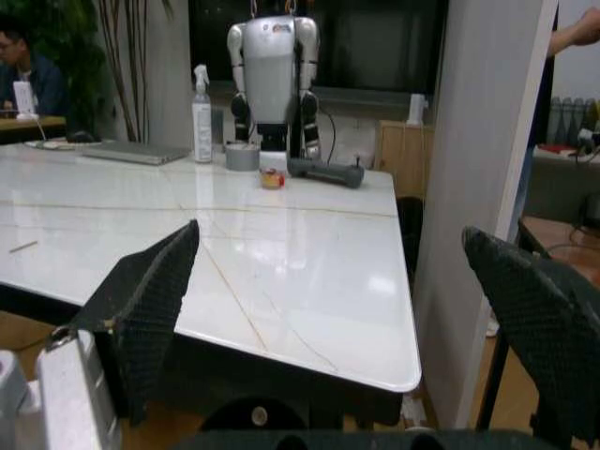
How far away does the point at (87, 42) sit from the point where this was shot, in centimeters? About 259.2 centimeters
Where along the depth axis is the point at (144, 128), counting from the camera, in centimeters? About 278.0 centimeters
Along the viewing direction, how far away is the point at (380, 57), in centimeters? About 215.3 centimeters
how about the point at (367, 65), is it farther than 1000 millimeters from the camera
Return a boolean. True
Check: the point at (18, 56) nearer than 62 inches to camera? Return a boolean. False
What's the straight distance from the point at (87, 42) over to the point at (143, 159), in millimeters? About 2433 millimeters
